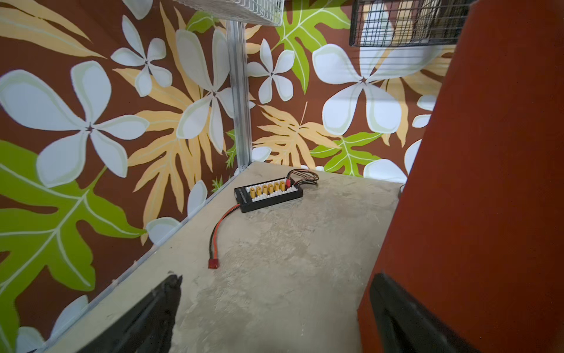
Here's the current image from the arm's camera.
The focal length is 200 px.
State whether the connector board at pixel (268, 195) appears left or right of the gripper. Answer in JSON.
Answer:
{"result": "left"}
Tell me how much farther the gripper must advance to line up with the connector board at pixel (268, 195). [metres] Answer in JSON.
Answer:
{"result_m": 0.285}
